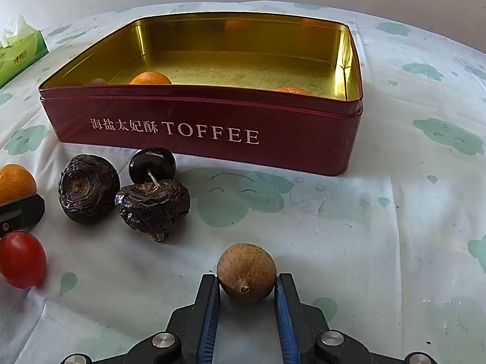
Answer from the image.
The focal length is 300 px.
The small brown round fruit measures 25 mm across.
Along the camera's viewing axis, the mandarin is 141 mm out.
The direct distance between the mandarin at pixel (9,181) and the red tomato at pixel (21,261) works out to 61 mm.
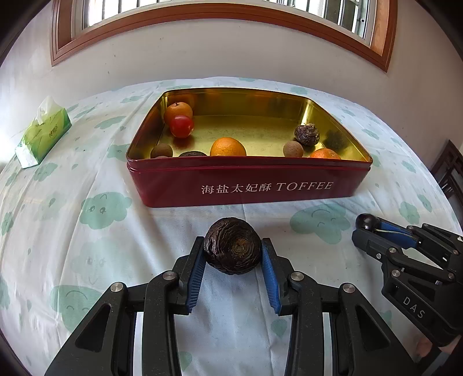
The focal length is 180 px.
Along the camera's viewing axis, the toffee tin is 140 mm out.
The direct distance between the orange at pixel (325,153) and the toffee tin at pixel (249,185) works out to 97 mm.
